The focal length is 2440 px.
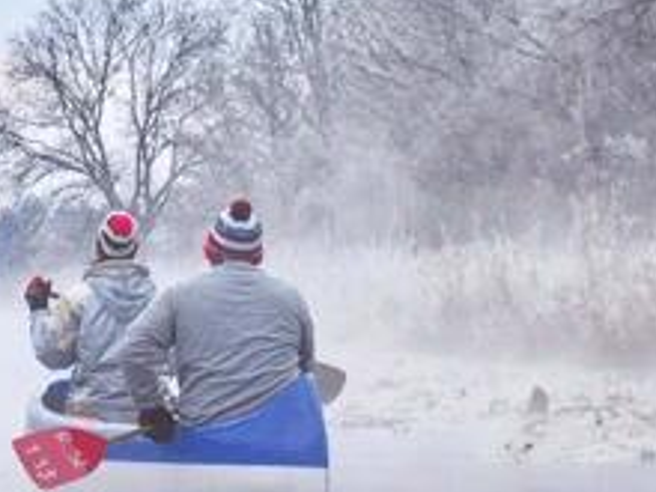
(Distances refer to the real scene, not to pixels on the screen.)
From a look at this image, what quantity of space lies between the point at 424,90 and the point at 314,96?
13.3 metres

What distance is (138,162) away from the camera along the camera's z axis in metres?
69.7

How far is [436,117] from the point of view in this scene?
142 feet

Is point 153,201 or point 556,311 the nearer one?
point 556,311

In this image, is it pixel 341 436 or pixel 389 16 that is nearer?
pixel 341 436

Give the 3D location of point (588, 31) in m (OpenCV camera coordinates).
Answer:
(3.27, -2.70, 30.48)

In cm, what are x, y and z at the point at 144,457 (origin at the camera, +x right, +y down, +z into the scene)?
(-104, 120, 1399)

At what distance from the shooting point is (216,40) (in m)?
66.4

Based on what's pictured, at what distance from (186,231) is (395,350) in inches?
1303

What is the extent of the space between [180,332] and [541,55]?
83.1 ft

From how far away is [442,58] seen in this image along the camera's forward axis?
44.3 m

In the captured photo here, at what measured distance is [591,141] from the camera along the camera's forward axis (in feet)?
121

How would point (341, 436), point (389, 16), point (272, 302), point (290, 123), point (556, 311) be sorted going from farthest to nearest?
point (290, 123) → point (389, 16) → point (556, 311) → point (341, 436) → point (272, 302)

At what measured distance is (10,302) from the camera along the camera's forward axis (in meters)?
72.8

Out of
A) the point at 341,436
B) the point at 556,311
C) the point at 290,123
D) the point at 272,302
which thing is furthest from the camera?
the point at 290,123

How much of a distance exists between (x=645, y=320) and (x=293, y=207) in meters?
29.3

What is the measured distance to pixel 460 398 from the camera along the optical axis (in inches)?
874

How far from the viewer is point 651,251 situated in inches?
924

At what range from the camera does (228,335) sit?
13112mm

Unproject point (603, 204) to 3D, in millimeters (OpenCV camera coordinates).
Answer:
(3985, -602, 35132)

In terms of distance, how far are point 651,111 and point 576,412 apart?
14018 mm

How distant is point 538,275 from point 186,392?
44.6 ft
